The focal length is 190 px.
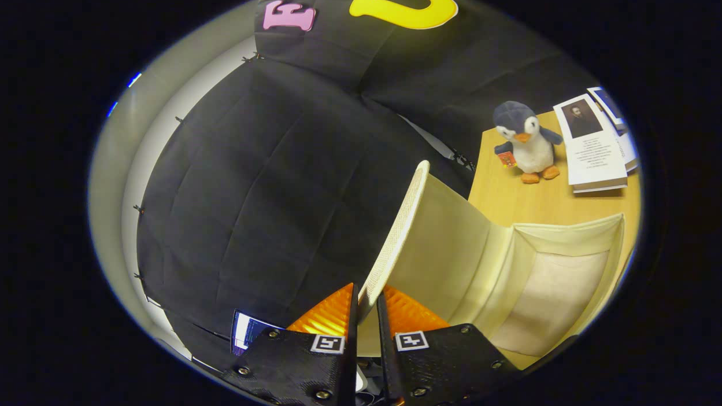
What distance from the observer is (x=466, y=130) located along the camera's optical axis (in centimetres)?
75.7

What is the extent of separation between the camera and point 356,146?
808 mm

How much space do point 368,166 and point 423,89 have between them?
0.47 m

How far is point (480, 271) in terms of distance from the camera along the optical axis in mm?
175

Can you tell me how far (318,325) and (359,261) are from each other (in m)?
0.75

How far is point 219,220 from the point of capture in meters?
0.60

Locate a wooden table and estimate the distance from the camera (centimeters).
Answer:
(498, 195), 44.3 centimeters

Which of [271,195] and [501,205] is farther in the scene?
[271,195]

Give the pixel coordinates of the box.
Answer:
(567, 236)

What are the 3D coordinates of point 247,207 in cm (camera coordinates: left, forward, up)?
(44.5, 64.7, -1.5)

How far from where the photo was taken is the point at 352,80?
0.74m

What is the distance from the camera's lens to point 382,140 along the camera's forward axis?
0.85m

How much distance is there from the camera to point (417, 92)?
668 mm

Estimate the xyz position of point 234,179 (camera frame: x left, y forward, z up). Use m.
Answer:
(0.500, 0.631, 0.111)

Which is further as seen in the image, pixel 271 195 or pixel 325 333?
pixel 271 195

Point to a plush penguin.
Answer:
(524, 143)

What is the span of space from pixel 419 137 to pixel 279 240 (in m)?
0.87

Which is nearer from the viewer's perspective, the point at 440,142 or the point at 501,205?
the point at 501,205

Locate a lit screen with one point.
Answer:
[247, 332]

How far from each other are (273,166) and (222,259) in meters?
0.49

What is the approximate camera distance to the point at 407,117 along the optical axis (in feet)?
2.94
